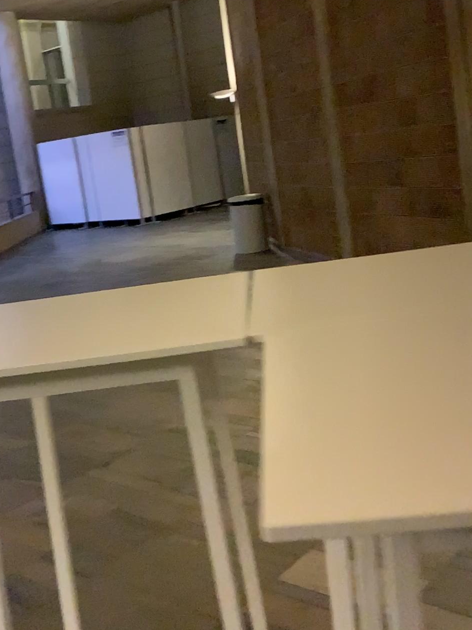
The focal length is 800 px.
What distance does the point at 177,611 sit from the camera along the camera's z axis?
2.66 meters

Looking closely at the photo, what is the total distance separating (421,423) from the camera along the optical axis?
788mm

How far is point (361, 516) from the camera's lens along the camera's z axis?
633mm

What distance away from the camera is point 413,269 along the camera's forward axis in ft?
4.89

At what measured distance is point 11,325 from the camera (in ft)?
4.89

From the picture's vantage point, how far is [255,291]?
1.47m

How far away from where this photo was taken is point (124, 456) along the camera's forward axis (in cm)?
399

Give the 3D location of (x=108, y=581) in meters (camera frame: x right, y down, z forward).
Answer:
(-0.45, 0.93, 2.87)

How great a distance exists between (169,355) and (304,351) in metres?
0.28

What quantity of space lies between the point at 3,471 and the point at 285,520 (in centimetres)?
379

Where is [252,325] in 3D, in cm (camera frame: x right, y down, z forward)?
(3, 2, 128)

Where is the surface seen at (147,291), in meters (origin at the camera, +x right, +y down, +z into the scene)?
(-0.18, -0.05, 1.64)

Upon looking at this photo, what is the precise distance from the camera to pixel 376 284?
55.9 inches

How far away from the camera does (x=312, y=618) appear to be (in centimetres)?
250

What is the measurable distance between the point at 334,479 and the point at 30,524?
9.60ft
